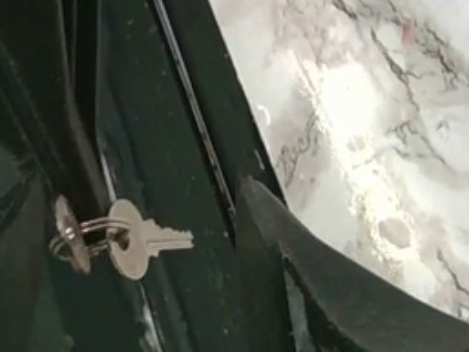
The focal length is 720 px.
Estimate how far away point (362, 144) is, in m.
0.354
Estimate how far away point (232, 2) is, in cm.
40.8
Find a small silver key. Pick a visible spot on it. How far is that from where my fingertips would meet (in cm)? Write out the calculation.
Where the fingertips would meet: at (138, 197), depth ≈ 14.9 cm
Small silver key: at (148, 239), depth ≈ 18.5 cm
Forward = object depth - fingertip depth = 18.5 - 14.9 = 3.6 cm
Right of the fingertips ≈ 0.1 cm
Down from the fingertips ≈ 1.6 cm
Straight-line distance = √(forward² + right² + down²) = √(3.6² + 0.1² + 1.6²) = 3.9 cm
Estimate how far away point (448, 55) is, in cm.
33.8
